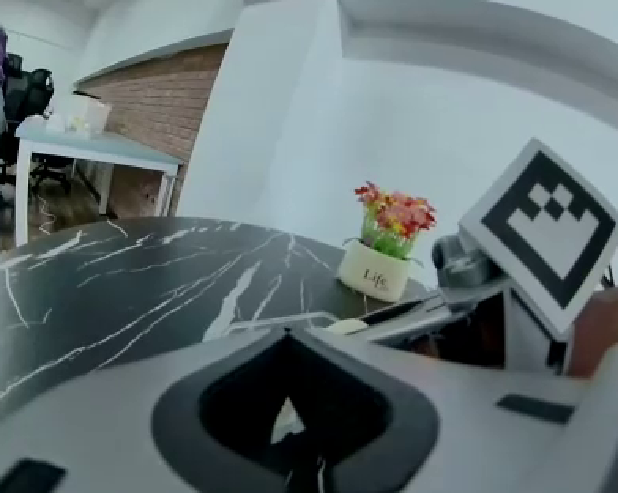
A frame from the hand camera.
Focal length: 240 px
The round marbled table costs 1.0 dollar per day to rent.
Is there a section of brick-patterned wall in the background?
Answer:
Yes, part of the background wall has a brick pattern.
between the spot at (189,133) and the spot at (298,30) which is further from camera
Answer:
the spot at (189,133)
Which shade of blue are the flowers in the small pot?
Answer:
Not blue; they're reddish-orange.
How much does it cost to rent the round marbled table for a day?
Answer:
It costs 1.0 dollar per day.
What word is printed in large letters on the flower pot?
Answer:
Life
Looking at this photo, what's the depth of the spot at (254,207)? Use cm.
Answer:
about 67.5 centimetres
Find the distance between the spot at (111,309) and the camera. Use cm.
Answer:
about 17.3 centimetres
Guess how far the pale desk @ (104,148) is from the lens. Use cm.
Answer:
about 80.2 centimetres
